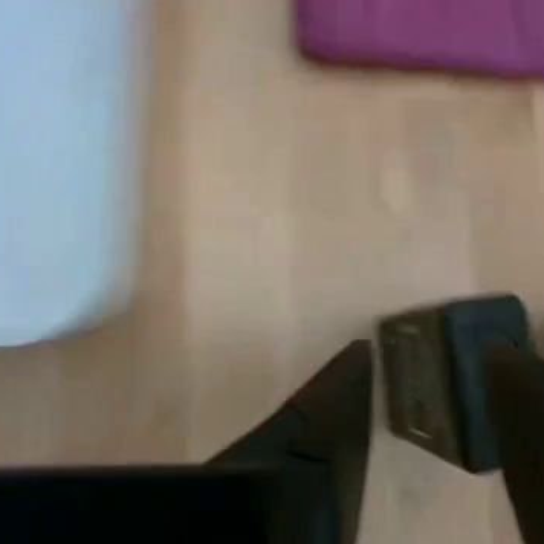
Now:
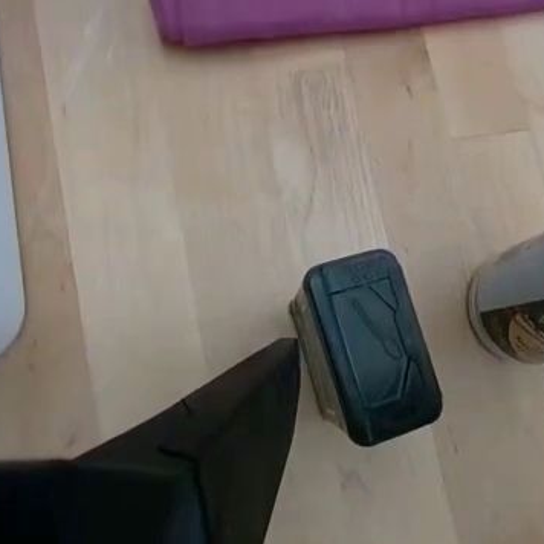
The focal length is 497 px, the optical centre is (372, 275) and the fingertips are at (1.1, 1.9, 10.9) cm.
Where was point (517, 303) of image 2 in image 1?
out of view
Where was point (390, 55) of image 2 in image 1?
[497, 101]
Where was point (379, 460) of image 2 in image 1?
[438, 483]
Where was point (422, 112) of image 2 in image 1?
[521, 161]
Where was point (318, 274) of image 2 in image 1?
[457, 310]
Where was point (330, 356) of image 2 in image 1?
[453, 388]
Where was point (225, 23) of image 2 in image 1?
[365, 45]
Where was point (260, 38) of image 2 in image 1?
[389, 64]
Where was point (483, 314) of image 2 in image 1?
out of view
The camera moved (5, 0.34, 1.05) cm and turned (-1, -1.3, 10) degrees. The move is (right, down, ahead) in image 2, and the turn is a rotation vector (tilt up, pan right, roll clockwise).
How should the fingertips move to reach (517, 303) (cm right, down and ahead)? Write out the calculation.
Same point in image 1: out of view, so can't triangulate
Depth ≈ 19.7 cm
Right of the camera = (x - centre x) × depth / focal length = (517 - 372) × 19.7 / 497 = 5.7 cm
Down from the camera = (y - centre y) × depth / focal length = (303 - 275) × 19.7 / 497 = 1.1 cm
From the fingertips = (right, down, depth) - fingertips = (5.7, 1.1, 19.7) - (1.1, 1.9, 10.9) = (4.6, -0.8, 8.8) cm
Between the fingers? no
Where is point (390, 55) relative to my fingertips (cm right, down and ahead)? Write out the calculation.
Same point in image 1: (497, 101)
Lens distortion: small
Without the rotation = (497, 101) rotated by (1, 1.3, -10) degrees = (477, 70)
Shift in x = 477 - 390 = 87 px
Pixels from centre = 477 - 372 = 105 px
Depth = (focal length × move right - pixels from centre × move ahead) / shift = (497 × 5 - 105 × 1.05) / 87 = (2485 - 110.25) / 87 = 2374.75 / 87 = 27.3 cm
Right of the camera = (x - centre x) × depth / focal length = (390 - 372) × 27.3 / 497 = 1.0 cm
Down from the camera = (y - centre y) × depth / focal length = (55 - 275) × 27.3 / 497 = -12.1 cm
From the fingertips = (right, down, depth) - fingertips = (1.0, -12.1, 27.3) - (1.1, 1.9, 10.9) = (-0.1, -14.0, 16.4) cm
Between the fingers? no
